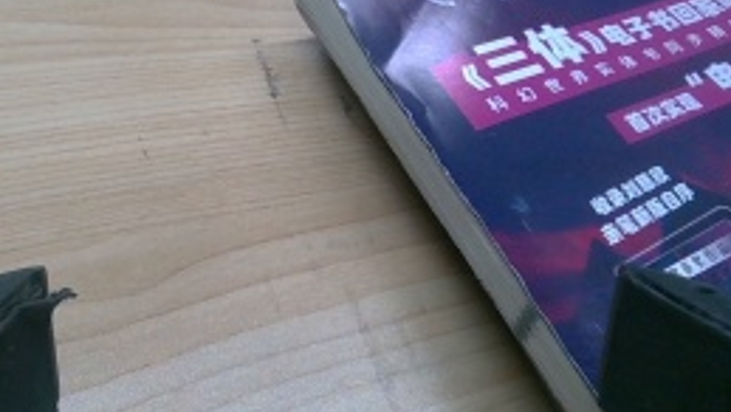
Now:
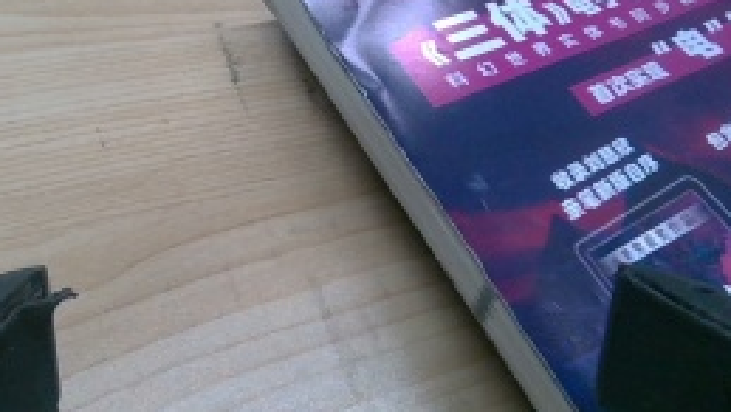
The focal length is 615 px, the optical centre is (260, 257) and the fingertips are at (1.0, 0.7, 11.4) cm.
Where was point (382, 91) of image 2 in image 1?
[426, 112]
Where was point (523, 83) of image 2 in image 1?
[561, 109]
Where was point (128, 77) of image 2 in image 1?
[169, 88]
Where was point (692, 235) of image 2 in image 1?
[728, 264]
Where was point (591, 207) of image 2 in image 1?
[629, 232]
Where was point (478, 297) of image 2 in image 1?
[519, 316]
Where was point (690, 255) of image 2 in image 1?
[726, 283]
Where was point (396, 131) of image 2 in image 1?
[440, 151]
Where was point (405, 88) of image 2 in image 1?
[447, 110]
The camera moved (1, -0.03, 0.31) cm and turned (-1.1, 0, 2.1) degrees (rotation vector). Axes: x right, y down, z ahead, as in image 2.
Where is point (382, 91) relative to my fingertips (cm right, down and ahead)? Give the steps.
Match in image 1: (426, 112)
Lens distortion: small
Corrected for the turn = (426, 112) rotated by (1.1, 0, -2.1) degrees = (421, 93)
Disparity in x = 421 - 382 = 39 px
Pixels from centre = 421 - 260 = 161 px
Depth = (focal length * move right - pixels from centre * move ahead) / disparity = (615 * 1 - 161 * 0.31) / 39 = (615 - 49.91) / 39 = 565.09 / 39 = 14.5 cm
Right of the camera = (x - centre x) * depth / focal length = (382 - 260) * 14.5 / 615 = 2.9 cm
Down from the camera = (y - centre y) * depth / focal length = (91 - 257) * 14.5 / 615 = -3.9 cm
Offset = (right, down, depth) - fingertips = (2.9, -3.9, 14.5) - (1.0, 0.7, 11.4) = (1.9, -4.6, 3.1) cm
Between the fingers? no
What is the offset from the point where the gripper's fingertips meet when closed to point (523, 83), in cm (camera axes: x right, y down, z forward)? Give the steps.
Match in image 1: (561, 109)
Lens distortion: small
Corrected for the turn = (561, 109) rotated by (1.1, 0, -2.1) degrees = (557, 85)
Disparity in x = 557 - 523 = 34 px
Pixels from centre = 557 - 260 = 297 px
Depth = (focal length * move right - pixels from centre * move ahead) / disparity = (615 * 1 - 297 * 0.31) / 34 = (615 - 92.07) / 34 = 522.93 / 34 = 15.4 cm
Right of the camera = (x - centre x) * depth / focal length = (523 - 260) * 15.4 / 615 = 6.6 cm
Down from the camera = (y - centre y) * depth / focal length = (83 - 257) * 15.4 / 615 = -4.4 cm
Offset = (right, down, depth) - fingertips = (6.6, -4.4, 15.4) - (1.0, 0.7, 11.4) = (5.6, -5.1, 4.0) cm
Between the fingers? no
